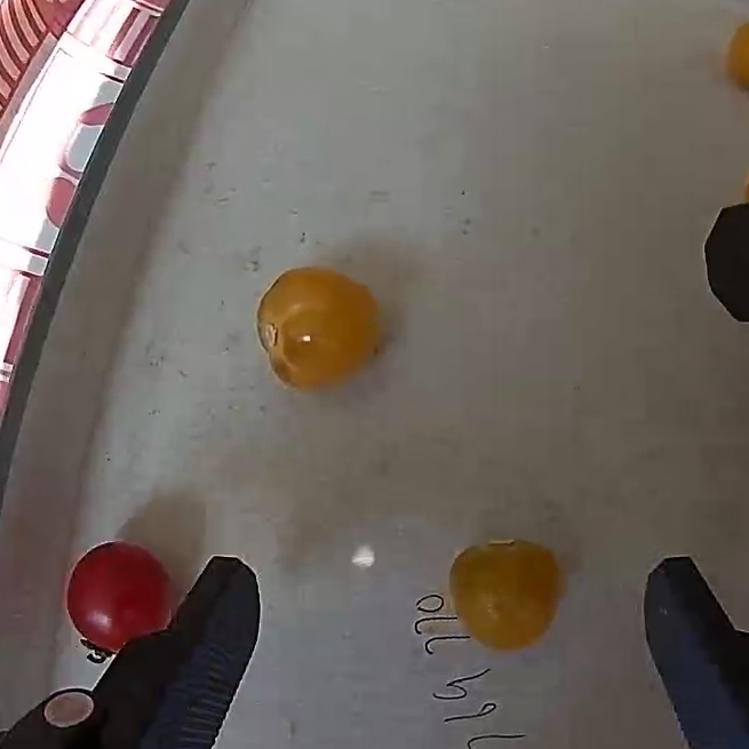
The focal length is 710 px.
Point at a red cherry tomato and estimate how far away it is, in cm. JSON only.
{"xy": [116, 596], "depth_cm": 12.1}
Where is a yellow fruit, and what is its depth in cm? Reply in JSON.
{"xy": [503, 586], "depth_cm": 12.0}
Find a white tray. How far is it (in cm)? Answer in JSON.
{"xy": [465, 96], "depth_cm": 18.1}
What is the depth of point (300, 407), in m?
0.149
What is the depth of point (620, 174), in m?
0.170
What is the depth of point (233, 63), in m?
0.189
